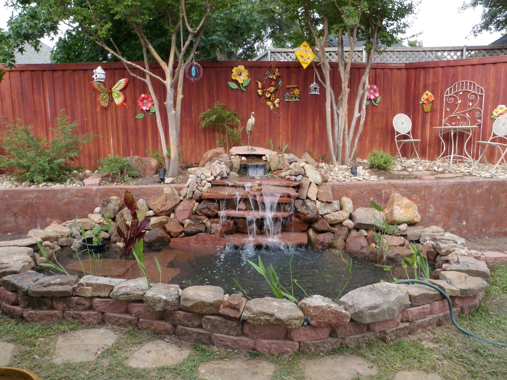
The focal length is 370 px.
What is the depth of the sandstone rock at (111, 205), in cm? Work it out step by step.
Opposite edges: (111, 196), (111, 218)
Real size ≈ 28.1 cm
Apparent size = 218 − 196 = 22 px
Depth = focal length × real size ÷ apparent size = 370 × 28.1 ÷ 22 = 472.6 cm
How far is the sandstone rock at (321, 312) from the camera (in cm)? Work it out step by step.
Opposite edges: (303, 314), (348, 312)
Real size ≈ 26.9 cm
Apparent size = √((348 − 303)² + (314 − 312)²) = 45 px
Depth = focal length × real size ÷ apparent size = 370 × 26.9 ÷ 45 = 221.2 cm
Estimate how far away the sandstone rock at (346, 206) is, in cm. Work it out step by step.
Opposite edges: (346, 197), (346, 212)
Real size ≈ 19.3 cm
Apparent size = 212 − 197 = 15 px
Depth = focal length × real size ÷ apparent size = 370 × 19.3 ÷ 15 = 476.1 cm
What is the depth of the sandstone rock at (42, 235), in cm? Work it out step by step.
Opposite edges: (28, 232), (57, 238)
Real size ≈ 33.7 cm
Apparent size = √((57 − 28)² + (238 − 232)²) = 30 px
Depth = focal length × real size ÷ apparent size = 370 × 33.7 ÷ 30 = 415.6 cm
